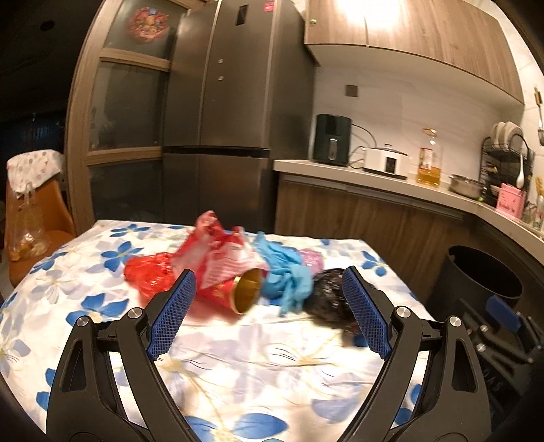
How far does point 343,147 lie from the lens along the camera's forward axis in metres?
1.09

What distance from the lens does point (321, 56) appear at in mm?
1014

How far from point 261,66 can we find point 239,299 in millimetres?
872

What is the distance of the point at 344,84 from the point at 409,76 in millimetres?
492

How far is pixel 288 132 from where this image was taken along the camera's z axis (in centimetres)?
101.3

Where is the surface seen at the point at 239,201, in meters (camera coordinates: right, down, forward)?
(-0.134, -0.068, 0.930)

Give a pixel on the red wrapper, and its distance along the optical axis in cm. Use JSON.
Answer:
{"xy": [217, 251], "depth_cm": 20.3}

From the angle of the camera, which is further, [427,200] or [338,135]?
[338,135]

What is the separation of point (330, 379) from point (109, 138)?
1.30 m

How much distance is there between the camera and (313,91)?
125.7cm

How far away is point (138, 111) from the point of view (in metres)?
0.95

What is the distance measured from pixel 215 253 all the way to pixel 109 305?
0.574 ft

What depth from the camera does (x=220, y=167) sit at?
92.7 cm

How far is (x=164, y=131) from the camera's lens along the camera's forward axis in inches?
41.75

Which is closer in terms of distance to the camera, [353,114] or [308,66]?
[308,66]

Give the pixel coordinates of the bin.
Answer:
(482, 282)

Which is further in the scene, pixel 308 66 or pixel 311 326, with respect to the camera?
pixel 308 66

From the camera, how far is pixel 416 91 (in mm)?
939

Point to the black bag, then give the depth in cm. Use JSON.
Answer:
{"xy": [328, 299], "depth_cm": 22.0}

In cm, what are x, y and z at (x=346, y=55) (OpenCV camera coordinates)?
(47.4, -98.6, 91.4)
